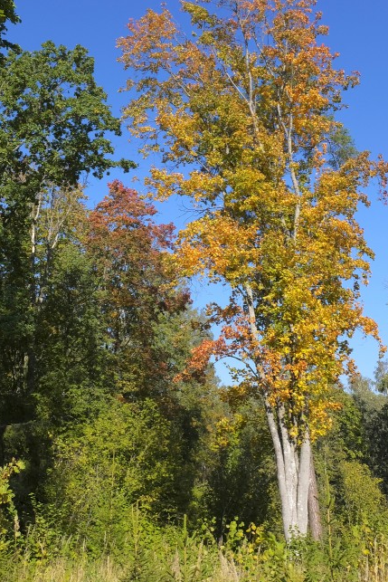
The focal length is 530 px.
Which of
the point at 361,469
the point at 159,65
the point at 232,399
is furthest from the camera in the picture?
the point at 361,469

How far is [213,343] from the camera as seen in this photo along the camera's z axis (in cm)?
1026

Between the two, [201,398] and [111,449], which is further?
[201,398]

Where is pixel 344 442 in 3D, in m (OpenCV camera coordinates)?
(7.18, 7.24, 26.19)

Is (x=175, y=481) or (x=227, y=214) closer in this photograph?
(x=227, y=214)

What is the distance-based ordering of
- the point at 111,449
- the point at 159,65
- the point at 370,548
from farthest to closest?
the point at 111,449, the point at 159,65, the point at 370,548

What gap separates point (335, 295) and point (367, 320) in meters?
0.77

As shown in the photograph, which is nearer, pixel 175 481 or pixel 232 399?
pixel 232 399

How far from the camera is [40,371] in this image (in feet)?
57.4

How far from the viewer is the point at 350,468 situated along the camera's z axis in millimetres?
26987

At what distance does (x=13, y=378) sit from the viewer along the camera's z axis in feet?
56.2

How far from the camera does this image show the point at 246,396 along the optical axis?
1088cm

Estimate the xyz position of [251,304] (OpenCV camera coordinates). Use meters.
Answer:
(1.14, 0.26, 10.66)

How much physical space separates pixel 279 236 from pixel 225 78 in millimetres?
4606

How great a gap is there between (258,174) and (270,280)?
6.74 ft

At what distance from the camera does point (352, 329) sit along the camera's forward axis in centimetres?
1019

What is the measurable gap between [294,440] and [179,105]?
772cm

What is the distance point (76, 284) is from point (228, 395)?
9.25 metres

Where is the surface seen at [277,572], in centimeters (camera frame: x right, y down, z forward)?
(82, 279, 541)

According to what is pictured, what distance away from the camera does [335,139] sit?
58.3 feet

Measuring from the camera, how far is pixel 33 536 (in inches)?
332

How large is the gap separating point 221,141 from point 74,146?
13.9 ft

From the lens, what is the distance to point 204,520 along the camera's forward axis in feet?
34.0
